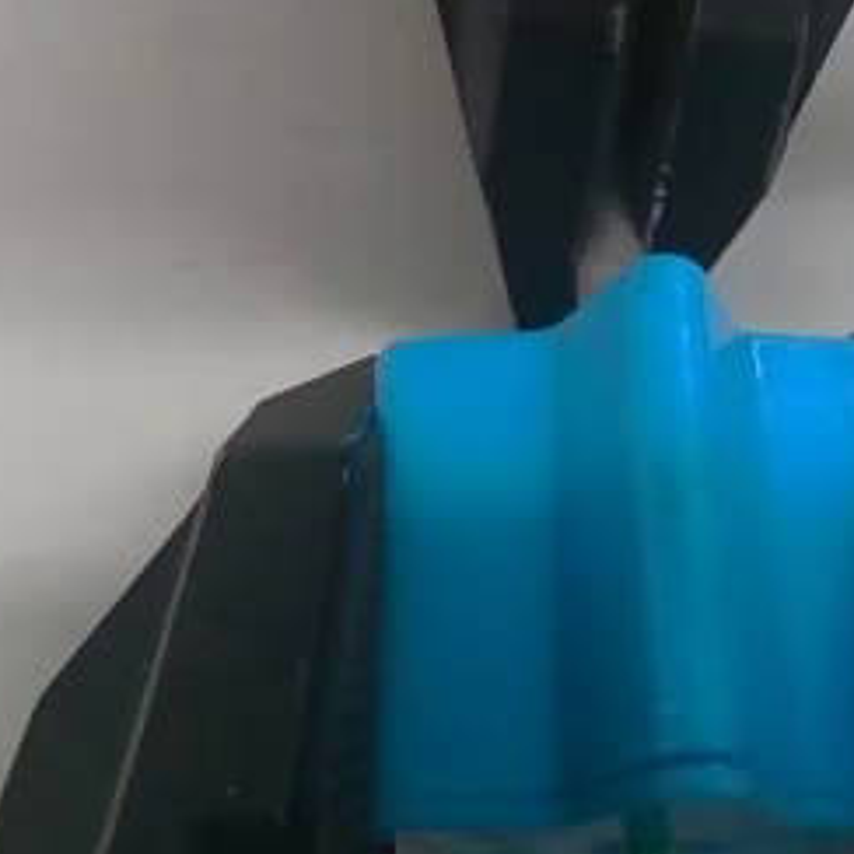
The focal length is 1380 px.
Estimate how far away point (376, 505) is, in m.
0.08
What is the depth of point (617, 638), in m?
0.07
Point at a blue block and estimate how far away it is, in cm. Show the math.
Pixel: (652, 565)
Edge pixels: (670, 260), (670, 810)
Size in pixels = 810 − 260 = 550 px
Real size ≈ 2.8 cm
Distance = focal length × real size / size in pixels = 1380 × 2.8 / 550 = 7.0 cm
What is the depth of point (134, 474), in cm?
9.7
